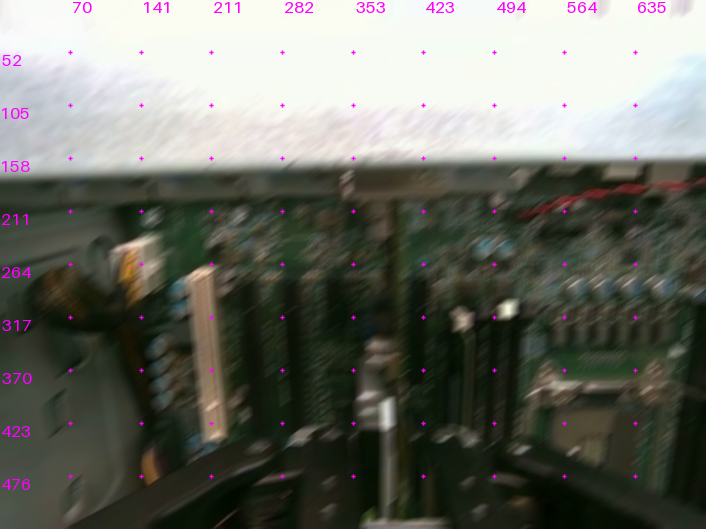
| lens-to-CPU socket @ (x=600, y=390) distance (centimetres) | 21.8 |
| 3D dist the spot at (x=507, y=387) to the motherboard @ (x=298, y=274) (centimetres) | 12.1 |
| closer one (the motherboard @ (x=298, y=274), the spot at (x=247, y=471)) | spot at (x=247, y=471) |
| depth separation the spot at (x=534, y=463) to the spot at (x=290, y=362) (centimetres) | 12.7 |
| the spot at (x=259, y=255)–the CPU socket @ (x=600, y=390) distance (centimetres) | 18.3 |
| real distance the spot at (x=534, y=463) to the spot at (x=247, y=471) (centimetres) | 6.0 |
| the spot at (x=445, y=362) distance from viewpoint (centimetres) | 22.0 |
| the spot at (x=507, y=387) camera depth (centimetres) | 22.2 |
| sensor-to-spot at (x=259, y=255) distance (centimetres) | 20.8 |
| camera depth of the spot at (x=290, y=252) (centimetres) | 20.8 |
